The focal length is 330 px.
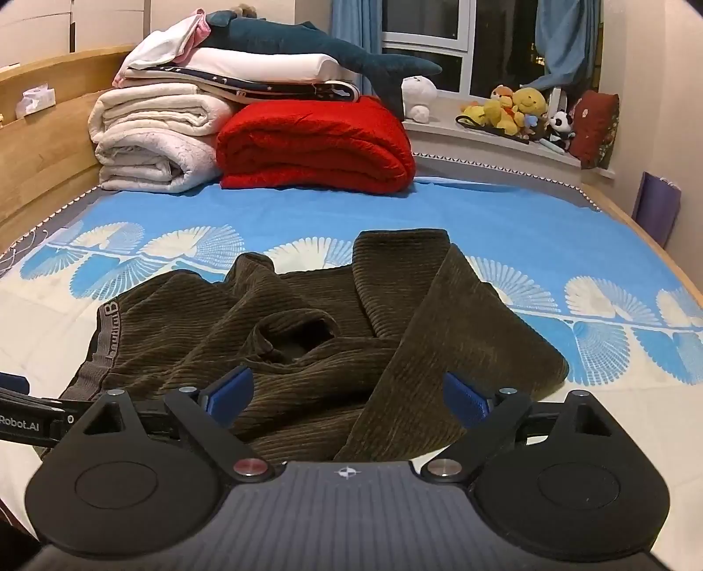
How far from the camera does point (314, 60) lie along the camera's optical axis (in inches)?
30.20

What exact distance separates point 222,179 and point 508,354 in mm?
911

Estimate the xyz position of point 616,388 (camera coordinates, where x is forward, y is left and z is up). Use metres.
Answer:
(0.357, -0.391, -0.136)

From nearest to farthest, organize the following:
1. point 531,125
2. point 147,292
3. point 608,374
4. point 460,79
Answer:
1. point 608,374
2. point 147,292
3. point 531,125
4. point 460,79

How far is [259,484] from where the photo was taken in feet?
0.17

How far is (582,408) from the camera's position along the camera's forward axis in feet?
0.24

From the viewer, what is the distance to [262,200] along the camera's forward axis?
82.9 cm

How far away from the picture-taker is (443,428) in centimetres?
32.1

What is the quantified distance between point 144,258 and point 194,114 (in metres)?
0.54

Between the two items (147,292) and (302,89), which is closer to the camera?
(147,292)

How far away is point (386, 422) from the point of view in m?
0.31

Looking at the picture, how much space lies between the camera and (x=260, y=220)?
0.74 meters

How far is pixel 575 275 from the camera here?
593 mm

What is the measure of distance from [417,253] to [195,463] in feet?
1.55

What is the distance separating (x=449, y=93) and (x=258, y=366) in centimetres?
207.3

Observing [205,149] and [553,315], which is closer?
[553,315]

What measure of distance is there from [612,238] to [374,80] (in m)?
0.89

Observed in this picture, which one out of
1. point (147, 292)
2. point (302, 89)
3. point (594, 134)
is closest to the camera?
point (147, 292)

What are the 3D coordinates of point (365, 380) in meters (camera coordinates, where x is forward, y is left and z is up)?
(0.337, -0.015, -0.087)

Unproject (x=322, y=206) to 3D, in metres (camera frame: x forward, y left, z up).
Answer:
(0.806, 0.072, 0.228)

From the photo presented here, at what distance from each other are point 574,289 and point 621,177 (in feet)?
3.37

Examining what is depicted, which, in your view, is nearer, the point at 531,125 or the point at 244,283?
the point at 244,283

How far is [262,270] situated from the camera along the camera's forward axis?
481 millimetres
